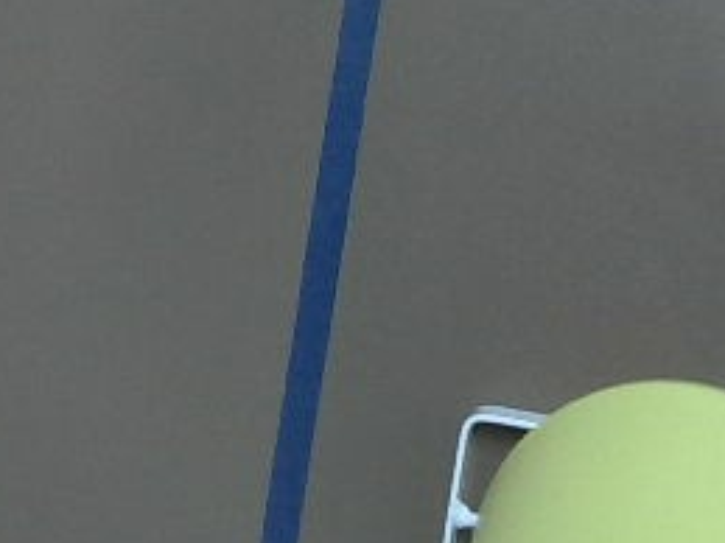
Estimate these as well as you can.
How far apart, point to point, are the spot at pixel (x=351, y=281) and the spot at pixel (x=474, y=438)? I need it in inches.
2.1 inches
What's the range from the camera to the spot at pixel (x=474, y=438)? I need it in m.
0.342 metres
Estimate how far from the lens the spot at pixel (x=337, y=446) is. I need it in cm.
35.1 centimetres
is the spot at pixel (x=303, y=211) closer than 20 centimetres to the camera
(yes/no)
no
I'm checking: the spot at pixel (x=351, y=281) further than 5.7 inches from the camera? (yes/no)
yes
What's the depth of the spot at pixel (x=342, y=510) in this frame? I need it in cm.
35.2 centimetres
